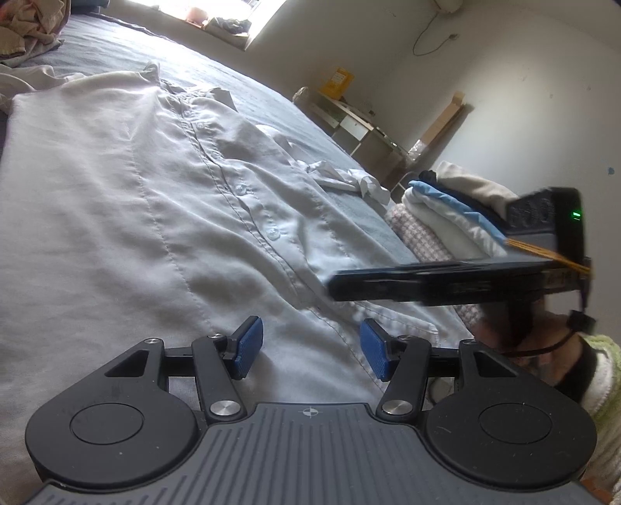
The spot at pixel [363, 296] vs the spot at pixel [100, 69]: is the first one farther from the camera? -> no
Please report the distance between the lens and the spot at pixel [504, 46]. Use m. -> 1.46
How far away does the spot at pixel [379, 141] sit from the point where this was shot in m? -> 1.81
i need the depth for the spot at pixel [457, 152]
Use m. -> 1.74
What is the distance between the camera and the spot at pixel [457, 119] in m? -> 1.76
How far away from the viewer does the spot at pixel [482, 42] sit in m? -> 1.59
